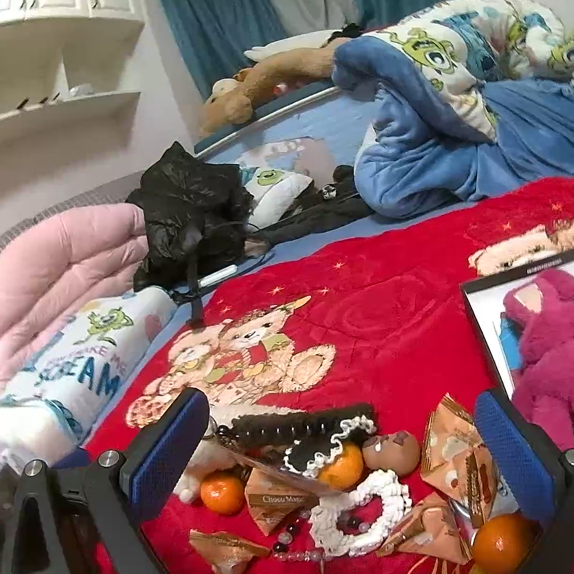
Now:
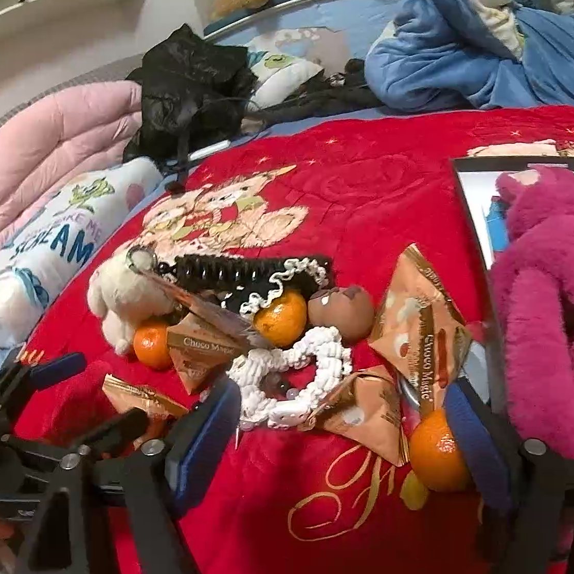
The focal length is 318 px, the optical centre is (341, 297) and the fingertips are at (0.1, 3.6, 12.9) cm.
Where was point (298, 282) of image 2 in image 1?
[352, 436]
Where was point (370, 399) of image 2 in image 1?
[435, 524]
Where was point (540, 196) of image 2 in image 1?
[547, 326]
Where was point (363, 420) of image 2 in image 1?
[432, 540]
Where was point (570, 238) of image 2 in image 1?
out of view
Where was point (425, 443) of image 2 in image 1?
[484, 544]
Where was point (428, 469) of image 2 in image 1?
[489, 562]
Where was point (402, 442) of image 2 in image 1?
[463, 546]
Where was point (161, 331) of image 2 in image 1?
[230, 485]
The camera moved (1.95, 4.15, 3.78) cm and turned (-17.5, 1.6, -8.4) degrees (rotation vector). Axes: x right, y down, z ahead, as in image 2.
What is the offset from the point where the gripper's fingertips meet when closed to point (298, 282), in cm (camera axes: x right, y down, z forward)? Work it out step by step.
In image 1: (352, 436)
Lens distortion: too large to triangulate
Estimated depth ≈ 19.9 cm
Right of the camera = (x - centre x) · depth / focal length = (298 - 341) · 19.9 / 318 = -2.7 cm
Down from the camera = (y - centre y) · depth / focal length = (282 - 297) · 19.9 / 318 = -0.9 cm
From the fingertips = (right, down, depth) - fingertips = (-2.7, -0.9, 19.9) - (0.1, 3.6, 12.9) = (-2.8, -4.5, 7.0) cm
Between the fingers? no
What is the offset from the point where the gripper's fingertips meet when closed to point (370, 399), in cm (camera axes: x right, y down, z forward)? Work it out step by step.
In image 1: (435, 524)
Lens distortion: too large to triangulate
Estimated depth ≈ 13.3 cm
Right of the camera ≈ 1.3 cm
Down from the camera ≈ 4.4 cm
From the fingertips = (right, down, depth) - fingertips = (1.3, 4.4, 13.3) - (0.1, 3.6, 12.9) = (1.2, 0.8, 0.4) cm
Between the fingers? yes
